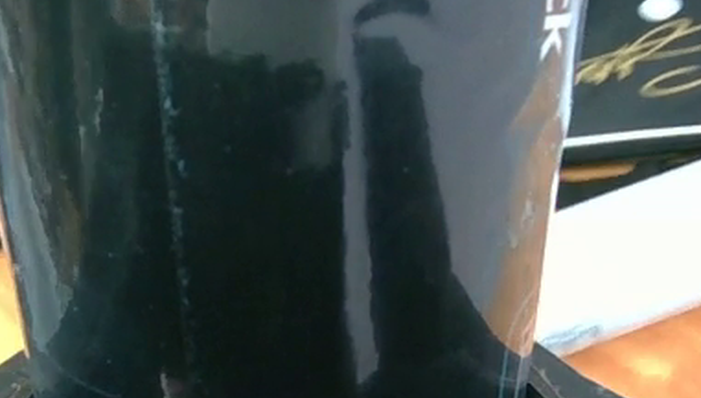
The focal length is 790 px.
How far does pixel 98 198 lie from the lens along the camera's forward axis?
66mm

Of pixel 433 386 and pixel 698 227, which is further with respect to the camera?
pixel 698 227

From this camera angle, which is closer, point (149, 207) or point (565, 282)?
point (149, 207)

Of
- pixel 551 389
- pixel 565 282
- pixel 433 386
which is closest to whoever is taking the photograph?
pixel 433 386

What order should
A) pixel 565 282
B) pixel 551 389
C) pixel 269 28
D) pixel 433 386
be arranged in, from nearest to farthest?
1. pixel 269 28
2. pixel 433 386
3. pixel 551 389
4. pixel 565 282

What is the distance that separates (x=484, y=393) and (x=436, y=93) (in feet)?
0.12

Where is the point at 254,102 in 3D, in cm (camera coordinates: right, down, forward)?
(-0.7, -0.7, 6.0)

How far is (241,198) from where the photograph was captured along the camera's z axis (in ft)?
0.21

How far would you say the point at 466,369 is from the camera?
0.08 metres

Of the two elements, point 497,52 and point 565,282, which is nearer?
point 497,52

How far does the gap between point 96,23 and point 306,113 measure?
0.02m

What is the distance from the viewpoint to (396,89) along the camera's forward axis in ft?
0.21

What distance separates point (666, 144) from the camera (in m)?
0.44

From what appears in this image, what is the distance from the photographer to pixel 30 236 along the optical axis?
7.3cm

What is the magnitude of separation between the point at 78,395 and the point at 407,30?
0.163ft

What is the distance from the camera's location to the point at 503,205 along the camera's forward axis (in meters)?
0.07

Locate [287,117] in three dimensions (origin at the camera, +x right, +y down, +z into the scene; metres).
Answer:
(-0.005, -0.006, 0.061)

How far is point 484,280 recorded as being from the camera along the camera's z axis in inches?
3.03

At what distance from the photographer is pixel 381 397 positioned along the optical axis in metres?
0.08

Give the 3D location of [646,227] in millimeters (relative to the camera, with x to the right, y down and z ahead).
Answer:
(133, 13, 369)

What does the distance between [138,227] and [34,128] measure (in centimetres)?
1.3
